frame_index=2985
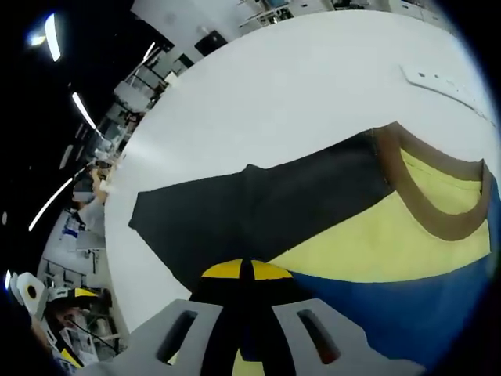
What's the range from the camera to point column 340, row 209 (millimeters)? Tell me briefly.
Maybe 103 mm.

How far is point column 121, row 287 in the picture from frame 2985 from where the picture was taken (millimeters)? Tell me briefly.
256 mm.

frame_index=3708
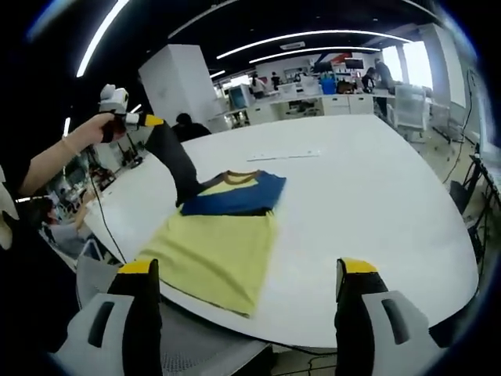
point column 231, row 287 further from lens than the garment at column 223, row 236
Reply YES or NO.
NO

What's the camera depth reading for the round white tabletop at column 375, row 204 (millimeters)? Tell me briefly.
I'd estimate 296 mm.

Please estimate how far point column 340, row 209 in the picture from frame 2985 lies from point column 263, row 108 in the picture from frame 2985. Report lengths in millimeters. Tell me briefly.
approx 165 mm

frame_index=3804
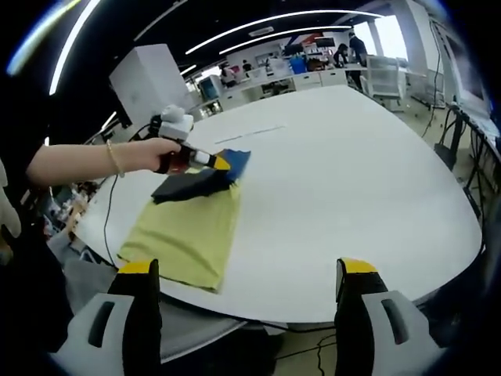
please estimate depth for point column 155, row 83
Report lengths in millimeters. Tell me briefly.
The camera is 2183 mm from point column 155, row 83.

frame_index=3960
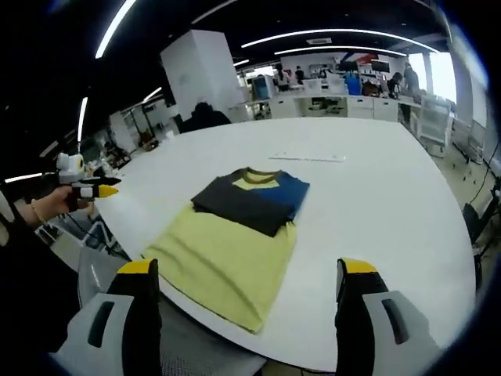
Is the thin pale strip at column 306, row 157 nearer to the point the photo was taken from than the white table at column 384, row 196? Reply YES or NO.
NO

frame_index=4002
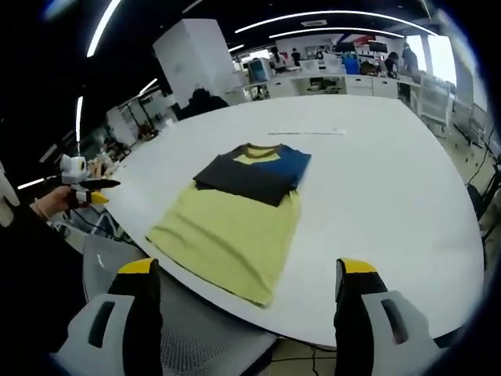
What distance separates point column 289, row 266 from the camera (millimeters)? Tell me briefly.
240 mm.

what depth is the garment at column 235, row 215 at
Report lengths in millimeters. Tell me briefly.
I'd estimate 356 mm.

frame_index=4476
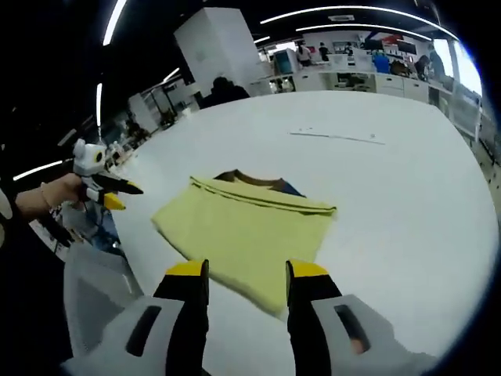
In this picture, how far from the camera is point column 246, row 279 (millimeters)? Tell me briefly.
Approximately 208 mm.

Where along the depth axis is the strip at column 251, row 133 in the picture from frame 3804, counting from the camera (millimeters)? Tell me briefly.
Roughly 606 mm.

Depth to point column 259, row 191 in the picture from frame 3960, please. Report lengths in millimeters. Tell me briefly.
That's 481 mm.

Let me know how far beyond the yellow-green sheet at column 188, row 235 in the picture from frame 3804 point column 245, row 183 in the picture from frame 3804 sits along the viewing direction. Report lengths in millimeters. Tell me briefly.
Around 73 mm deeper.

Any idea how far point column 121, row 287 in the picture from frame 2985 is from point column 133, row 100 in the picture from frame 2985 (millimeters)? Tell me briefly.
It comes to 5987 mm.

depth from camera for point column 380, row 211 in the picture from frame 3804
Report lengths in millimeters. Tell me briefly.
Around 199 mm.

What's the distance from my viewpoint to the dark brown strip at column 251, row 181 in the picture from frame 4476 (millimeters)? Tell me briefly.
It's roughly 366 mm from the lens.

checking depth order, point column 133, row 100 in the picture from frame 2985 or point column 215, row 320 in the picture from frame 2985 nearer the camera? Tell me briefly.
The nearer one is point column 215, row 320 in the picture from frame 2985.

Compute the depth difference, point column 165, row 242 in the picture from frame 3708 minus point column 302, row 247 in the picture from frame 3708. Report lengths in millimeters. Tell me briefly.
Looks like 110 mm.

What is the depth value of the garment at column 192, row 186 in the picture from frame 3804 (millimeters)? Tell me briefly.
Roughly 456 mm from the viewpoint.

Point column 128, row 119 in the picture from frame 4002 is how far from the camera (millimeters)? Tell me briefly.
4561 mm or so.

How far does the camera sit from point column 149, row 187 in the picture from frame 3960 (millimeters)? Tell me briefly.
Approximately 736 mm.

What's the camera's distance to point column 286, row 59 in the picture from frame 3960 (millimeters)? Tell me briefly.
About 4849 mm.

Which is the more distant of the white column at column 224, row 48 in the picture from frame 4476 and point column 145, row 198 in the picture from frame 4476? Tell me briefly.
The white column at column 224, row 48 in the picture from frame 4476 is deeper.

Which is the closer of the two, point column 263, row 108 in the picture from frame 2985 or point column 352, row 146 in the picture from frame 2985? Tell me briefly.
Point column 352, row 146 in the picture from frame 2985 is closest.

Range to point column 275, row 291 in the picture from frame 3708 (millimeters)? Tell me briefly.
The camera is 235 mm from point column 275, row 291 in the picture from frame 3708.

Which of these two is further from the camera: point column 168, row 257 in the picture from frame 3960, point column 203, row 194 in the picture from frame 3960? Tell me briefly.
The more distant is point column 203, row 194 in the picture from frame 3960.

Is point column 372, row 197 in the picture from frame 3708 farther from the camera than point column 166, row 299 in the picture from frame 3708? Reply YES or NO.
YES

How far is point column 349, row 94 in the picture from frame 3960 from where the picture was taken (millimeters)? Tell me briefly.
It's about 1711 mm away.

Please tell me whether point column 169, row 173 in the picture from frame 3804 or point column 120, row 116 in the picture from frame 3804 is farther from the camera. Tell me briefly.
The farther one is point column 120, row 116 in the picture from frame 3804.

